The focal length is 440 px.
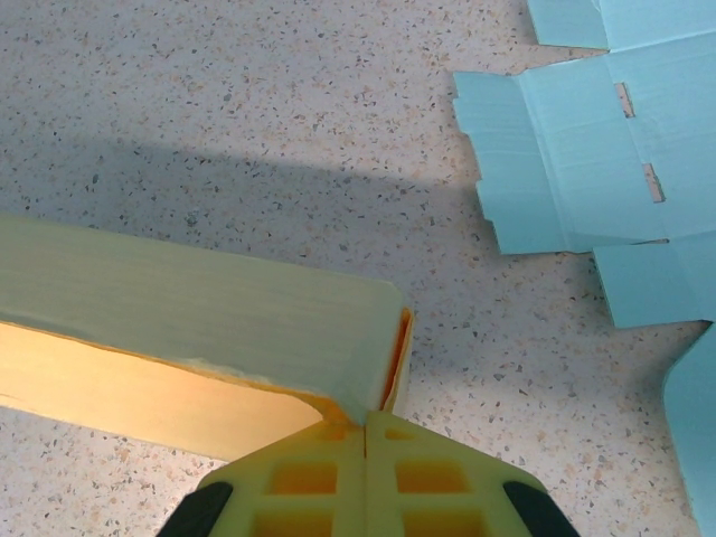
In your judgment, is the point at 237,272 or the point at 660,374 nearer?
the point at 237,272

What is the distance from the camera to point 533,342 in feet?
0.642

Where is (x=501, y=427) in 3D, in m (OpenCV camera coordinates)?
(0.062, 0.067, 0.189)

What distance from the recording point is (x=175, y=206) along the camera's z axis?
230mm

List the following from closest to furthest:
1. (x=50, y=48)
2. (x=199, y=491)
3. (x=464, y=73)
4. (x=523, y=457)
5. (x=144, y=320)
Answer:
(x=199, y=491), (x=144, y=320), (x=523, y=457), (x=464, y=73), (x=50, y=48)

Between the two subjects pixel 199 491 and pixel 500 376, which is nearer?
pixel 199 491

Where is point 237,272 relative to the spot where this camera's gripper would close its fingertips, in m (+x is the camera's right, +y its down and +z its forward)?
(-0.032, -0.035, 0.017)

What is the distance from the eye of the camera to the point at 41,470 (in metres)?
0.207

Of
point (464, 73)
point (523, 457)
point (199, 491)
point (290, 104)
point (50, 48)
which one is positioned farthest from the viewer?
point (50, 48)

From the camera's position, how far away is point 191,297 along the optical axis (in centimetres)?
10.0

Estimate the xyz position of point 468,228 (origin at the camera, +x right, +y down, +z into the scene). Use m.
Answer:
(0.052, -0.021, 0.211)

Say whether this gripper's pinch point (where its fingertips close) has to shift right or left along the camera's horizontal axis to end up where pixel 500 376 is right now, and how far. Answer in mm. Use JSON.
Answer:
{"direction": "right", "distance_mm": 61}

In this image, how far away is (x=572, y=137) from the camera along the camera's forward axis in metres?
0.213

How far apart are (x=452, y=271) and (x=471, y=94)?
0.284 feet

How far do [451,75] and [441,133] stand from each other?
0.034 meters

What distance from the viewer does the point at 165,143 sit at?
0.786 feet

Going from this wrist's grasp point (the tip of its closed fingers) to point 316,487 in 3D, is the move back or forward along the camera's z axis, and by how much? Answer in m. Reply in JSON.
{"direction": "back", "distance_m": 0.020}

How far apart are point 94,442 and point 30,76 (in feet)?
0.713

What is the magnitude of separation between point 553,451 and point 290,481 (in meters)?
0.153

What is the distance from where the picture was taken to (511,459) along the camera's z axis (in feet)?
0.611

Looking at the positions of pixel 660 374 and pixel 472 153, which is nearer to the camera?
pixel 660 374

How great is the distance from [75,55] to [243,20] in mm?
104

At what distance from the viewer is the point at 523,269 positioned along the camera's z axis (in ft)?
0.667

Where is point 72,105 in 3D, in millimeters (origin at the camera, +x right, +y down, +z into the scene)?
(-167, -97, 252)

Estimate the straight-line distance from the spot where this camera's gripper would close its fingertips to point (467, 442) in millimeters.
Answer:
114

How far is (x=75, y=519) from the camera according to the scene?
0.200 m

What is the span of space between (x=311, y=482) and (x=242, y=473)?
1.2 cm
